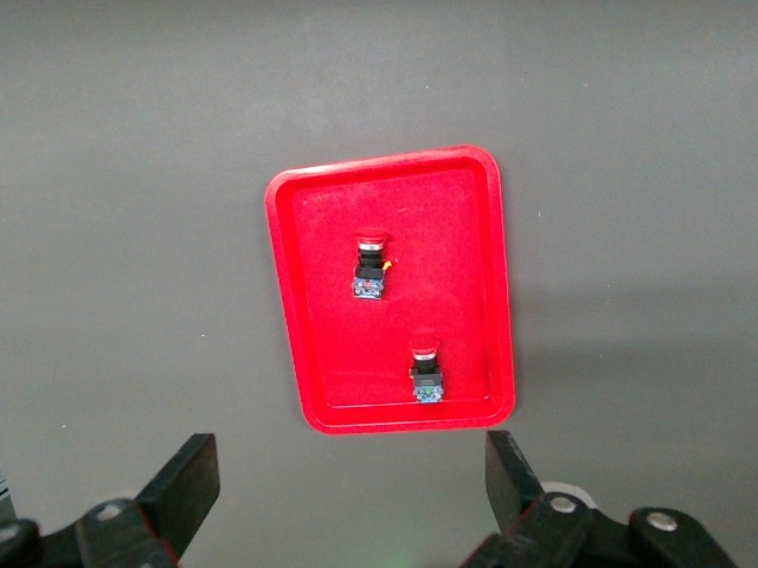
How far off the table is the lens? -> It's 543mm up.
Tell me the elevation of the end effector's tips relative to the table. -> I'd estimate 400mm.
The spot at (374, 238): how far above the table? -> Its height is 17mm.
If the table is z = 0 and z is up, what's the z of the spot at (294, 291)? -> Its height is 16mm.
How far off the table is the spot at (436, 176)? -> It's 0mm up.
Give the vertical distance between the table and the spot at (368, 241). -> Its height is 24mm.
